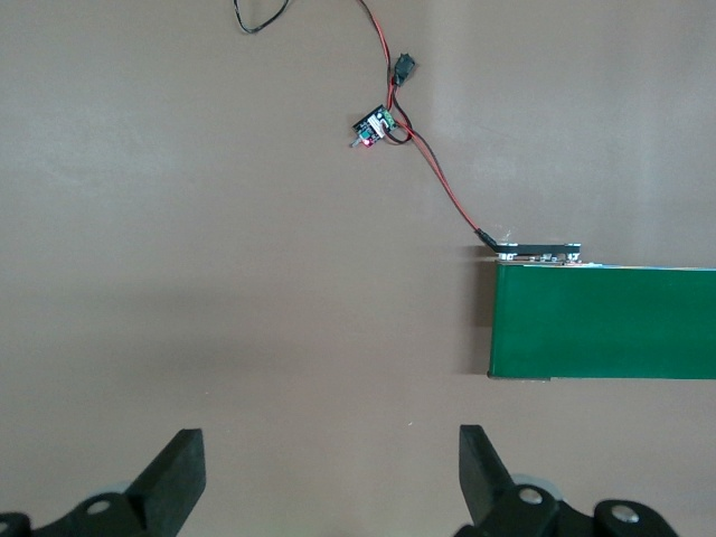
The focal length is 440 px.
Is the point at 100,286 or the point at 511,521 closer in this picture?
the point at 511,521

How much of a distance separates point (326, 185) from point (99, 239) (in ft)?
1.07

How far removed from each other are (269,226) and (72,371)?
35.9cm

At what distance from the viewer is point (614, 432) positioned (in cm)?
65.9

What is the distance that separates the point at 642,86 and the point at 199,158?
61.2 cm

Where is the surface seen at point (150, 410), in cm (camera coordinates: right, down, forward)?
(-31.2, 20.2, 63.5)

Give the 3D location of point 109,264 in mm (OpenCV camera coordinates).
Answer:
(-354, -12, 604)

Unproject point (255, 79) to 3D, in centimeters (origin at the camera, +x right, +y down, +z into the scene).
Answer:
(-14.1, -25.7, 57.3)

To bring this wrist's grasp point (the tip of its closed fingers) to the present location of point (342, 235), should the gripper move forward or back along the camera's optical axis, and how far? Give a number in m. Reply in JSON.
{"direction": "forward", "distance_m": 0.442}

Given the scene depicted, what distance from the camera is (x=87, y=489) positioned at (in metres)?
0.65

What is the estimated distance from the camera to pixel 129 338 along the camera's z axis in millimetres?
620

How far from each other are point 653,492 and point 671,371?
9.55 inches

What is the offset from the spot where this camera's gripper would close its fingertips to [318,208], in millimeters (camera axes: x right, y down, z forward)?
(-50, -152, 436)

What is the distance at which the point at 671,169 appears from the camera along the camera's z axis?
1.980ft

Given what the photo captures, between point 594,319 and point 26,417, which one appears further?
point 26,417

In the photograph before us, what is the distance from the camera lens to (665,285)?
0.56 metres

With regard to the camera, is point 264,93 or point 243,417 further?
point 243,417

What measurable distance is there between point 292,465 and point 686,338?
579 millimetres

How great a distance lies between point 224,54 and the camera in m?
0.57

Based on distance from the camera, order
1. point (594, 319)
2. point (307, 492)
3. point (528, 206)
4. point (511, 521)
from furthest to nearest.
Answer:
point (307, 492) > point (528, 206) > point (594, 319) > point (511, 521)

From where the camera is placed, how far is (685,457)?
66.8 centimetres

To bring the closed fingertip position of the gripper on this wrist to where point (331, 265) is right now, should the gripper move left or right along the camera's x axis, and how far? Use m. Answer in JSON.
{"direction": "left", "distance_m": 0.032}

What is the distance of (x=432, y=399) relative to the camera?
64.5 cm

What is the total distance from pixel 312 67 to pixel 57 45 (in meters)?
0.33

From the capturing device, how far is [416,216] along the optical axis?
0.60m

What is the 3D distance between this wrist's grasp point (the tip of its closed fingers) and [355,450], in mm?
530

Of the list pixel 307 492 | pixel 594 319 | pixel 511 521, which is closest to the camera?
pixel 511 521
